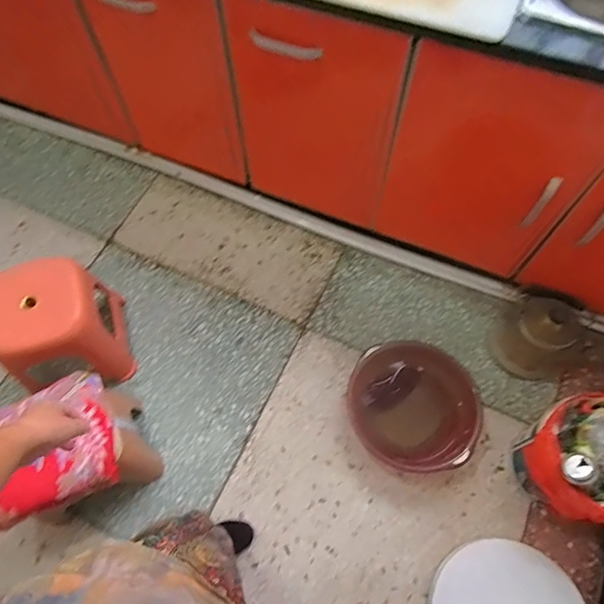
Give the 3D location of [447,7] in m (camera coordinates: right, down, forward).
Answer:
(0.258, -0.523, 0.844)

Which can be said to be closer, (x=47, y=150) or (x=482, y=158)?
(x=482, y=158)

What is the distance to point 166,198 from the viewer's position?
5.458 ft

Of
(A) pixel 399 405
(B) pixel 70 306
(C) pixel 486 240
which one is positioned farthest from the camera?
(C) pixel 486 240

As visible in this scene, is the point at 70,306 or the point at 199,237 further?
the point at 199,237

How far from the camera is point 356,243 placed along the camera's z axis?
1.567 metres

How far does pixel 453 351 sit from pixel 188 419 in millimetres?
823

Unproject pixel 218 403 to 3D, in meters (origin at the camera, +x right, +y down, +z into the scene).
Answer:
(-0.245, 0.301, 1.311)

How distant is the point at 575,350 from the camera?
4.130 ft

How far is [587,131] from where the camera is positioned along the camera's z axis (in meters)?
1.205

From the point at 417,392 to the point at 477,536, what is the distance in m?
0.390

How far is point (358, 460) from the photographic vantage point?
4.054ft

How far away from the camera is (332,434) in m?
1.263

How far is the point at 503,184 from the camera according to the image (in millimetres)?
1339

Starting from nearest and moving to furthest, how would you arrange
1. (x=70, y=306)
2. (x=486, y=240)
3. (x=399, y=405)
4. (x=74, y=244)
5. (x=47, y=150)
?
(x=70, y=306)
(x=399, y=405)
(x=486, y=240)
(x=74, y=244)
(x=47, y=150)

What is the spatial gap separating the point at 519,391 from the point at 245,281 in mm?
909

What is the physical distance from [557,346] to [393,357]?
42.8cm

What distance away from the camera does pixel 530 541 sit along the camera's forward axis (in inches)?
45.25

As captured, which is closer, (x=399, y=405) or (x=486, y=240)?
(x=399, y=405)

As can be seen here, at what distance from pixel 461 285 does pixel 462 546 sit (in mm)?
766

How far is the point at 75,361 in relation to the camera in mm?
1360

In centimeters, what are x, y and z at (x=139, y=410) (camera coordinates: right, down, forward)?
(-47.4, 31.6, 128.4)

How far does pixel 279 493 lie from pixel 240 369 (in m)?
0.375
